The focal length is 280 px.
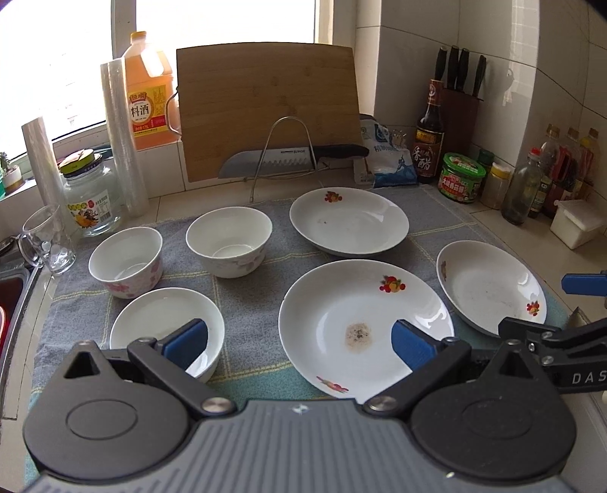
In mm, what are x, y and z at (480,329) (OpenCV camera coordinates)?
(204, 94, 270)

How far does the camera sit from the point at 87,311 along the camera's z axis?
0.288 meters

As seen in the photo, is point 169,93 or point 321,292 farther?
point 169,93

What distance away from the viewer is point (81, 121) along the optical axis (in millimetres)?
479

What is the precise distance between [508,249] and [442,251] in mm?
199

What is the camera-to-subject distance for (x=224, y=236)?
1.269 feet

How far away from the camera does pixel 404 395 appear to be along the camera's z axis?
61mm

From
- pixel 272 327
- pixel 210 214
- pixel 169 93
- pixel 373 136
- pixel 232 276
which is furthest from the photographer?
pixel 373 136

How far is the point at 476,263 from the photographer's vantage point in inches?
14.66

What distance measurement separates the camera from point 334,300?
318 mm

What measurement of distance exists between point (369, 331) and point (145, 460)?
277 mm

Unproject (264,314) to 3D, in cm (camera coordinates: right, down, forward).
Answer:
(-4.4, 7.6, 30.9)

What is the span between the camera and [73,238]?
40.8 centimetres

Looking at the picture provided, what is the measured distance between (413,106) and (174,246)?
627 mm

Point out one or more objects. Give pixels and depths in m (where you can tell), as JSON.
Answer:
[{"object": "glass mug", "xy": [47, 239]}, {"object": "cutting board", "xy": [265, 110], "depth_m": 0.470}, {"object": "knife block", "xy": [459, 102], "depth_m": 0.519}, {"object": "wire rack", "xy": [264, 157]}]

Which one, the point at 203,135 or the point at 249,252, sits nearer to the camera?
the point at 249,252

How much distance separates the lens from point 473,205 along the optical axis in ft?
1.793

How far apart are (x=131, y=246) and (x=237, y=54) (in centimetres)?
37.4
